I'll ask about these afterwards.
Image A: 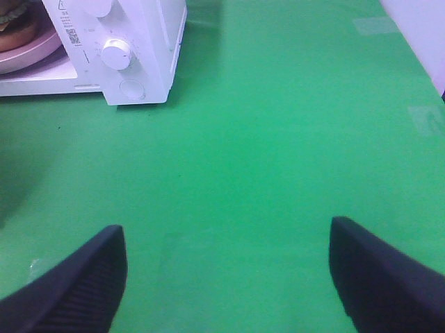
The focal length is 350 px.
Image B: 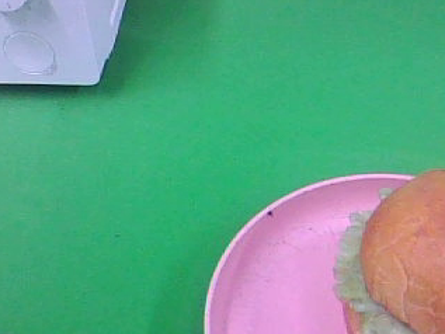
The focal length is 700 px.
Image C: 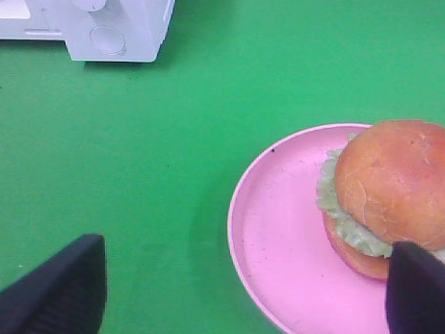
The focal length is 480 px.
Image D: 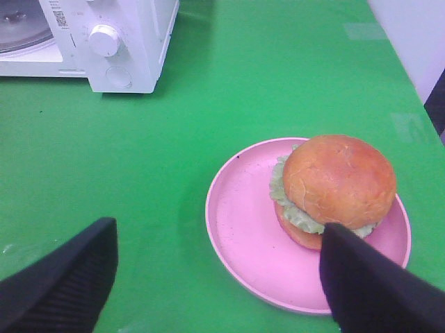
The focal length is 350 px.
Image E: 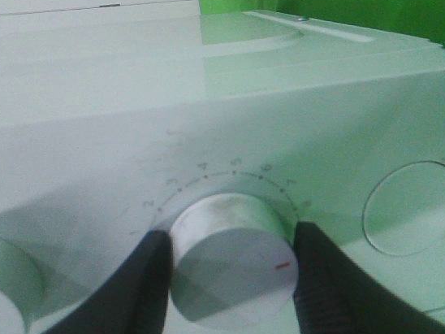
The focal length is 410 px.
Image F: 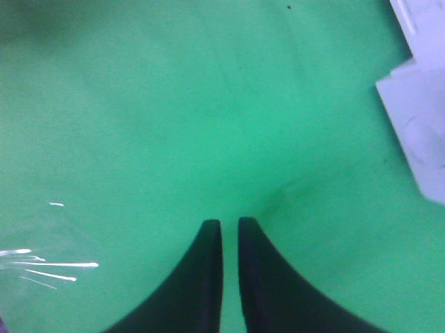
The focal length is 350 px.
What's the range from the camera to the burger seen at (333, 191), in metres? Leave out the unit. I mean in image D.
0.302
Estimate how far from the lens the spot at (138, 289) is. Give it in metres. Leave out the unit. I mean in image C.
0.369
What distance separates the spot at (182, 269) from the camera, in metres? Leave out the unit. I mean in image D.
0.350
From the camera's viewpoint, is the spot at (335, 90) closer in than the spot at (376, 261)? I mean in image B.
no
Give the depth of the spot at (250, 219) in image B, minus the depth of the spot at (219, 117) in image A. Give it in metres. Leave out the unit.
-0.078
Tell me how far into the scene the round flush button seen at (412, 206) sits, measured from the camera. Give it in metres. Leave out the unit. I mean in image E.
0.128
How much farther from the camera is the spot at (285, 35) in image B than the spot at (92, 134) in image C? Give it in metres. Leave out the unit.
0.094
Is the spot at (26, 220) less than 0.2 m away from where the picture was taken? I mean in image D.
no
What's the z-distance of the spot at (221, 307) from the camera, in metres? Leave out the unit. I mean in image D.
0.324
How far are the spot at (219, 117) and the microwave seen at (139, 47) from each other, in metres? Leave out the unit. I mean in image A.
0.147
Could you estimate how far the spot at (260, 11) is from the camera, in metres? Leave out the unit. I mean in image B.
0.595
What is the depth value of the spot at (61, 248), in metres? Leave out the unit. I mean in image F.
0.232
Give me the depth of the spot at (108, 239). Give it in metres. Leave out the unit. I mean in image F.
0.235
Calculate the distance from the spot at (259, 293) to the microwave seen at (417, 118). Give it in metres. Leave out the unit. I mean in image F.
0.185
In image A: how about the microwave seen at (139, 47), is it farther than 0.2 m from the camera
yes
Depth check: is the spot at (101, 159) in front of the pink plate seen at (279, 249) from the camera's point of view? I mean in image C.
no
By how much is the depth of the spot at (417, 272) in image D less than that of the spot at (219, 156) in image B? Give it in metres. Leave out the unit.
0.397
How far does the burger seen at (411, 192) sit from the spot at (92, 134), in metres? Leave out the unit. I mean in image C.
0.306
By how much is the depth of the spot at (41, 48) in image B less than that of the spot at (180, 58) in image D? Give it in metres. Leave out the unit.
0.097
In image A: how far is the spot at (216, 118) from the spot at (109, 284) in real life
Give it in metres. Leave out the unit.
0.423
